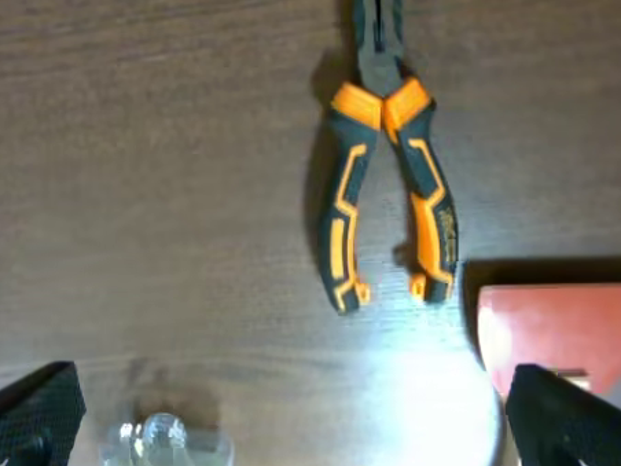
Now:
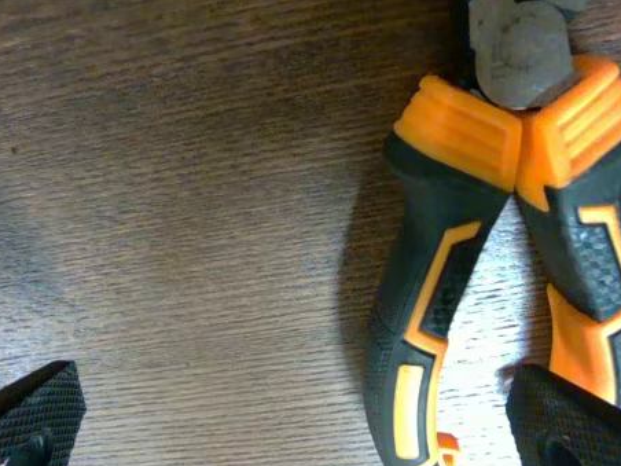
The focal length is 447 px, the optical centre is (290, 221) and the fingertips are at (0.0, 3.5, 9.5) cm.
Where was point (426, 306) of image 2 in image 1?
[345, 187]
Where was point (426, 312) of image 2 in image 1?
[345, 190]
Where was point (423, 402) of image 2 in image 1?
[345, 243]
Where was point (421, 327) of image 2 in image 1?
[342, 199]
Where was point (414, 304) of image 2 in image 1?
[339, 186]
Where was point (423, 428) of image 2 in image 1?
[346, 259]
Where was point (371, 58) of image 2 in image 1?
[320, 75]
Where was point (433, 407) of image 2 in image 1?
[350, 248]
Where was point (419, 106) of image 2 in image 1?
[340, 93]
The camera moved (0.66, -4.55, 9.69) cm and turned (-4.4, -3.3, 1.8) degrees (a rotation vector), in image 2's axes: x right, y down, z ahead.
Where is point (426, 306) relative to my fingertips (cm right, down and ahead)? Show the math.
Match in image 1: (345, 187)
Lens distortion: small
Corrected for the turn = (345, 187) rotated by (4.4, 3.3, -1.8) degrees = (370, 150)
Shift in y = 150 - 306 = -156 px
Pixels from centre = 150 - 221 = -71 px
Depth = (focal length * move down - pixels from centre * move ahead) / shift = (447 * (-4.55) - (-71) * 9.69) / (-156) = (-2033.85 - (-687.99)) / (-156) = -1345.86 / (-156) = 8.6 cm
Right of the camera = (x - centre x) * depth / focal length = (426 - 290) * 8.6 / 447 = 2.6 cm
Down from the camera = (y - centre y) * depth / focal length = (306 - 221) * 8.6 / 447 = 1.6 cm
From the fingertips = (right, down, depth) - fingertips = (2.6, 1.6, 8.6) - (0.0, 3.5, 9.5) = (2.6, -1.9, -0.9) cm
Between the fingers? no
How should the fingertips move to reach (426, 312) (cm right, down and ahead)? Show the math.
Match in image 1: (345, 190)
Lens distortion: small
Corrected for the turn = (345, 190) rotated by (4.4, 3.3, -1.8) degrees = (370, 153)
Shift in y = 153 - 312 = -159 px
Pixels from centre = 153 - 221 = -68 px
Depth = (focal length * move down - pixels from centre * move ahead) / shift = (447 * (-4.55) - (-68) * 9.69) / (-159) = (-2033.85 - (-658.92)) / (-159) = -1374.93 / (-159) = 8.6 cm
Right of the camera = (x - centre x) * depth / focal length = (426 - 290) * 8.6 / 447 = 2.6 cm
Down from the camera = (y - centre y) * depth / focal length = (312 - 221) * 8.6 / 447 = 1.8 cm
From the fingertips = (right, down, depth) - fingertips = (2.6, 1.8, 8.6) - (0.0, 3.5, 9.5) = (2.6, -1.7, -0.9) cm
Between the fingers? no
